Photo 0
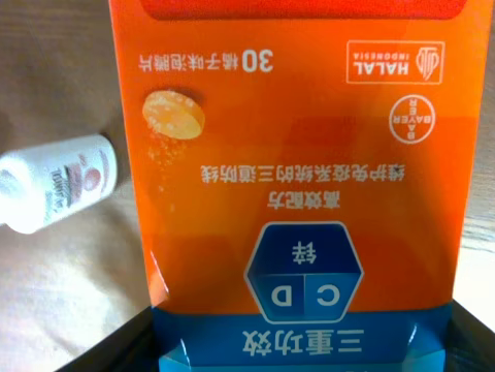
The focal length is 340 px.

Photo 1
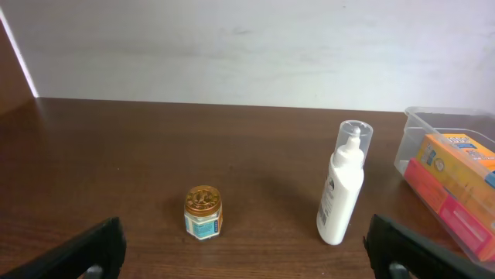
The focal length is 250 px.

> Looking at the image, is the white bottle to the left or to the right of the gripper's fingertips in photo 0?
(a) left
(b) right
(a)
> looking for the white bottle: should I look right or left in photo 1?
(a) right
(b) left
(a)
